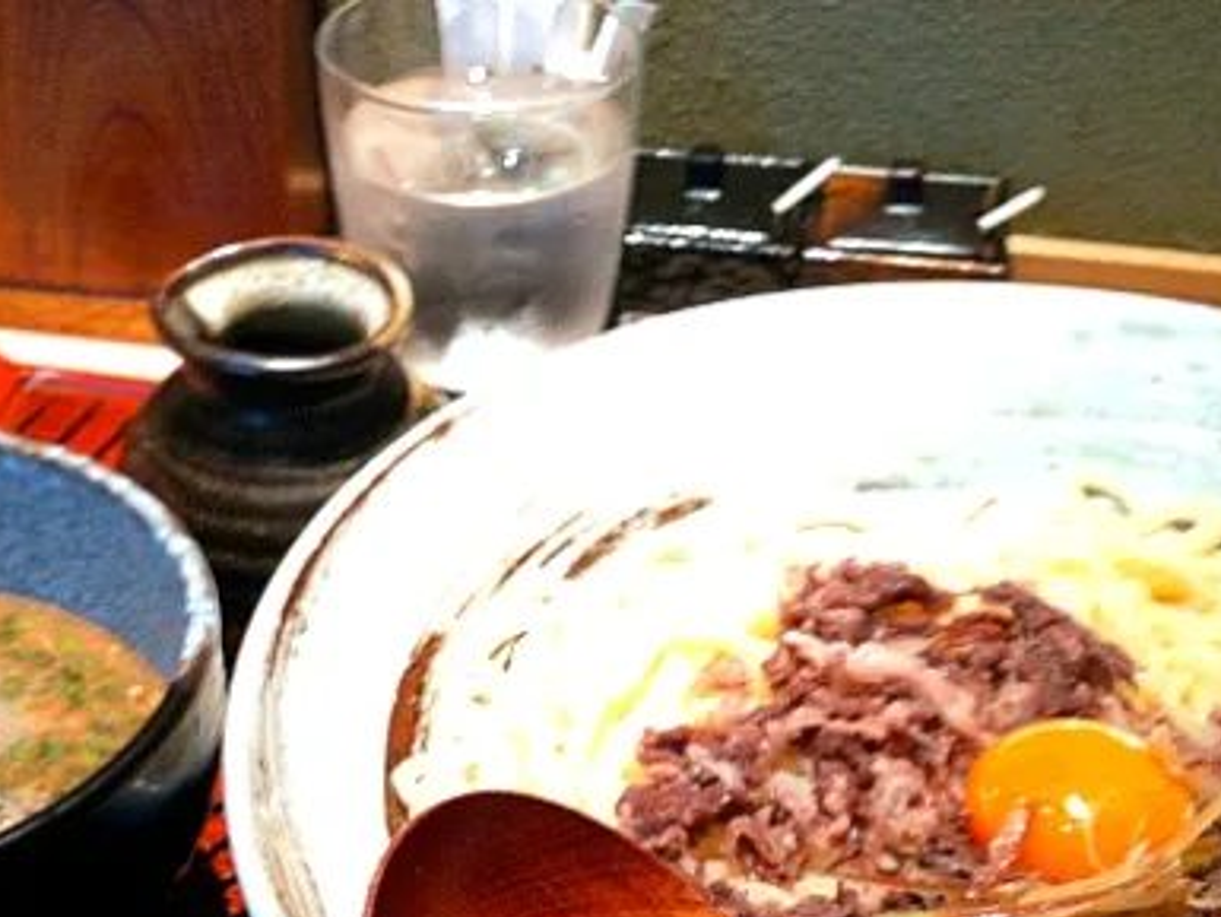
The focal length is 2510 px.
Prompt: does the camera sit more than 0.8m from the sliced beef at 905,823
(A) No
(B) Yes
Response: (A)

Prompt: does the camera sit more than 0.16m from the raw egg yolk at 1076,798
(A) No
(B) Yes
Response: (B)

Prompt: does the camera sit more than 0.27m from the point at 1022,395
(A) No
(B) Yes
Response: (B)

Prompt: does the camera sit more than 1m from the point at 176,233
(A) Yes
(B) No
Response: (B)

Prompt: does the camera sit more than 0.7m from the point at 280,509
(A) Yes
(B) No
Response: (B)

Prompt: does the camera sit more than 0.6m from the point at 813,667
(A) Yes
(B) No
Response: (B)

